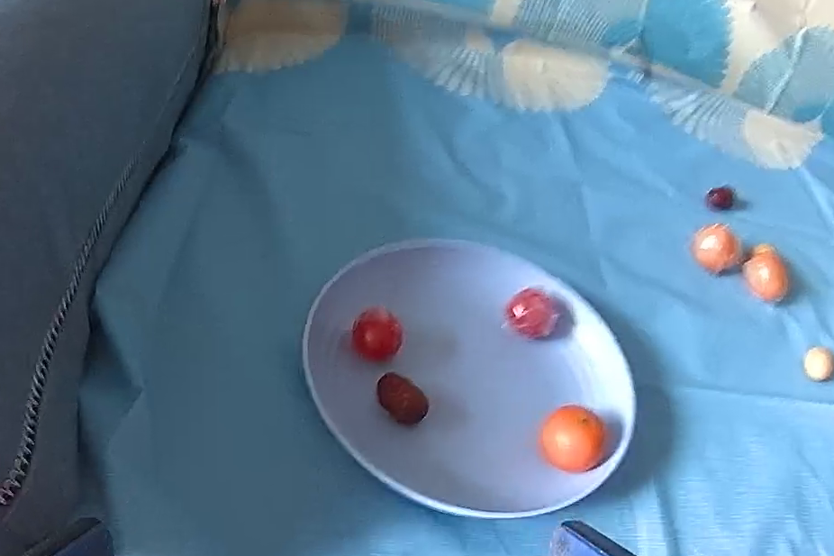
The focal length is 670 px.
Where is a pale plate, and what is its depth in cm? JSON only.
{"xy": [472, 493], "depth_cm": 34.5}
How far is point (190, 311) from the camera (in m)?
0.406
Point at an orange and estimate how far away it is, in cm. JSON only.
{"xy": [575, 436], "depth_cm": 34.8}
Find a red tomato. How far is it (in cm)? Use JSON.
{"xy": [377, 334], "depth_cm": 38.5}
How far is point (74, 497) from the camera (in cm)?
30.6
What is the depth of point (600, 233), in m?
0.509
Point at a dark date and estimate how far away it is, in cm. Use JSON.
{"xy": [402, 397], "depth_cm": 36.5}
